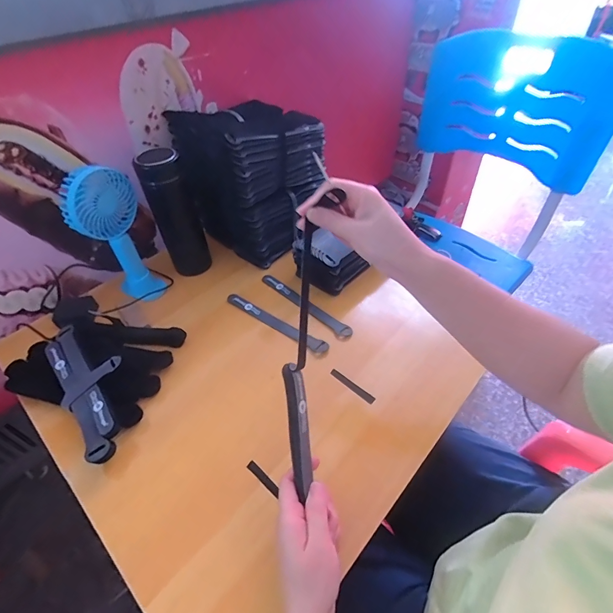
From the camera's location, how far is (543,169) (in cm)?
83.9

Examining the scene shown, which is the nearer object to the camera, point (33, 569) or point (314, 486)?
point (314, 486)

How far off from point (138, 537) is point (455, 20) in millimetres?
1527

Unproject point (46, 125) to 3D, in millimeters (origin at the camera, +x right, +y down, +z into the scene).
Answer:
(-389, -272, 540)

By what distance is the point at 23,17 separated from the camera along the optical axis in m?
0.530

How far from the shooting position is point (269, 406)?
1.623 feet

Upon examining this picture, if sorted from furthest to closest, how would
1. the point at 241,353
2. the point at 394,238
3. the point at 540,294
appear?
the point at 540,294, the point at 241,353, the point at 394,238

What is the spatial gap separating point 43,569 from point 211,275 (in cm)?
73.4

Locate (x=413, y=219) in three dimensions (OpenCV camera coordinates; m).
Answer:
(0.263, -0.214, 0.888)

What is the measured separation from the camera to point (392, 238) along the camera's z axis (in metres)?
0.333

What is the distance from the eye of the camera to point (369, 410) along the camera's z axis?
574 mm

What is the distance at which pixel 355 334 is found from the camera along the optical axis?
0.556 m

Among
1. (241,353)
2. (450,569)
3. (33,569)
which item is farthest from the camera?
(33,569)

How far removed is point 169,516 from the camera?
1.336 feet

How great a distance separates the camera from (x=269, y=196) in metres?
0.627

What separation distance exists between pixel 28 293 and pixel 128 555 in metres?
0.472

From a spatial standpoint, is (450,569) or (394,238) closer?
(394,238)

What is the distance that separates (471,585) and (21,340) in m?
0.691

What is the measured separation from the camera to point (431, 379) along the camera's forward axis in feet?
1.744

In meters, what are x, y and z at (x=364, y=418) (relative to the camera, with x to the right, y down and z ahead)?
(0.092, 0.179, 0.577)

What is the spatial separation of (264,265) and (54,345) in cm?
34.6

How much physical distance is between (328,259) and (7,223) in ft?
1.629

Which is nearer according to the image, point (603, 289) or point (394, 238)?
point (394, 238)
